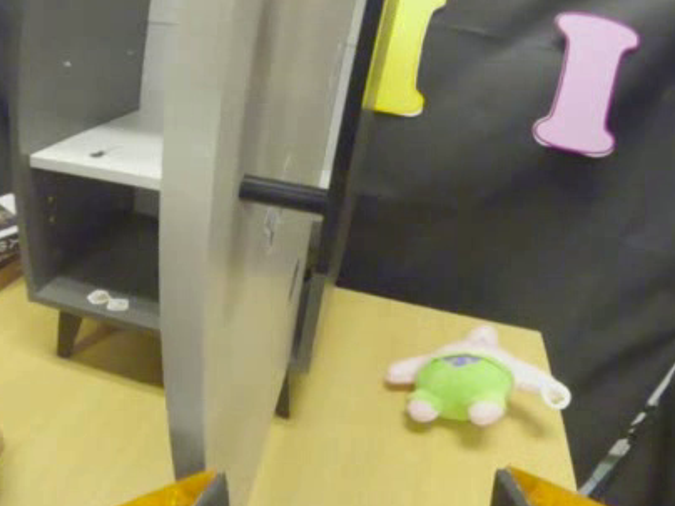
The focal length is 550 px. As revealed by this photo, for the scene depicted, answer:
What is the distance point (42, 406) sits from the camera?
0.528 m

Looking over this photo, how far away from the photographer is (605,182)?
762 mm

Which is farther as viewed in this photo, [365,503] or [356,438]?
[356,438]

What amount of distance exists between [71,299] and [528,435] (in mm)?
573

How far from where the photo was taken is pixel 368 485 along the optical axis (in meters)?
0.521

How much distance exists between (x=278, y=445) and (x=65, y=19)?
1.814ft

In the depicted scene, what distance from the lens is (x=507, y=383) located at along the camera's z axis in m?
0.587

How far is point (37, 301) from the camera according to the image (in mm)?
512

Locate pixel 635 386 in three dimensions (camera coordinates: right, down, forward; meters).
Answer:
(0.565, 0.283, 0.874)

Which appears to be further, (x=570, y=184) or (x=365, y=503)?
(x=570, y=184)

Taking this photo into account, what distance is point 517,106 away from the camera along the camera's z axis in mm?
759

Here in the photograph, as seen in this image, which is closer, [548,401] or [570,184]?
[548,401]

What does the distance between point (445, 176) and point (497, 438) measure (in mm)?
460

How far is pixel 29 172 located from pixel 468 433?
590 mm

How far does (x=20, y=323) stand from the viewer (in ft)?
2.117

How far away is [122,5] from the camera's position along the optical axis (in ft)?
1.622

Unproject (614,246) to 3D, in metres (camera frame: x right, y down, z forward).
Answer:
(0.451, -0.017, 0.794)
